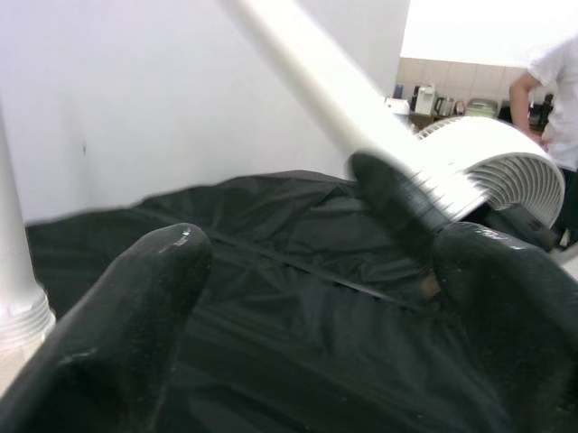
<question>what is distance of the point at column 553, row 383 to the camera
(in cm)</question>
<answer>6.2 centimeters</answer>
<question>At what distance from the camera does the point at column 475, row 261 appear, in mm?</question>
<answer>82 millimeters</answer>
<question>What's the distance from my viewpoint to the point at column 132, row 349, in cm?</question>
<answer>6.0 centimeters</answer>
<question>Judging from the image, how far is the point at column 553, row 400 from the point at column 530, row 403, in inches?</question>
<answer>0.2 inches</answer>
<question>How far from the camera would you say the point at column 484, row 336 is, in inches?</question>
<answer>3.0 inches</answer>
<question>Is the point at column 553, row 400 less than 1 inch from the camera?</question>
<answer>Nope</answer>
